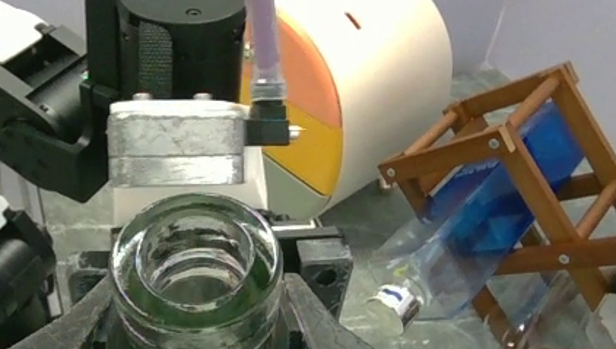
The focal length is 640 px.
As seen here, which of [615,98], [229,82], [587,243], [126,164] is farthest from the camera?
[615,98]

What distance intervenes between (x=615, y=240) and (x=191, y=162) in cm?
37.8

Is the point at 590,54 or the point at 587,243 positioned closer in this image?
the point at 587,243

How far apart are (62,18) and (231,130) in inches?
23.63

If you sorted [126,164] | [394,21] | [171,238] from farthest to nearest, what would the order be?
[394,21] > [126,164] > [171,238]

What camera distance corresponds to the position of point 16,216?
492 millimetres

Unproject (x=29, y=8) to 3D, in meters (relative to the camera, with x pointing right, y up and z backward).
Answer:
(-0.313, 0.187, -0.689)

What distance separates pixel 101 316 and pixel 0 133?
251 millimetres

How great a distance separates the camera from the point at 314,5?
601 millimetres

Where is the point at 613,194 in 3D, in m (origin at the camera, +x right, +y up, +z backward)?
(0.252, -0.018, -0.556)

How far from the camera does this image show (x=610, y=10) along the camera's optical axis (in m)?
0.844

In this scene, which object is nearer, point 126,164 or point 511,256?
point 126,164

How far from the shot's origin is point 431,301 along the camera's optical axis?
469 millimetres

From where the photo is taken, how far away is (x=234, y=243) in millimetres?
127

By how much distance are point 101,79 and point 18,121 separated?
56 millimetres

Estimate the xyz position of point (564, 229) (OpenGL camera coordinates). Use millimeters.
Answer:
(191, -43, -500)

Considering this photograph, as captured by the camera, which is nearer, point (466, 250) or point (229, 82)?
point (229, 82)

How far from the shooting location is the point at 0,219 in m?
0.483

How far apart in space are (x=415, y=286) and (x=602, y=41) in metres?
0.555

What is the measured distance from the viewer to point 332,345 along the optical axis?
0.095 metres

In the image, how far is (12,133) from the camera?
1.033 ft

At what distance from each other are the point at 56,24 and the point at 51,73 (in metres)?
0.433

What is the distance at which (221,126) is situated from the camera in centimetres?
19.7
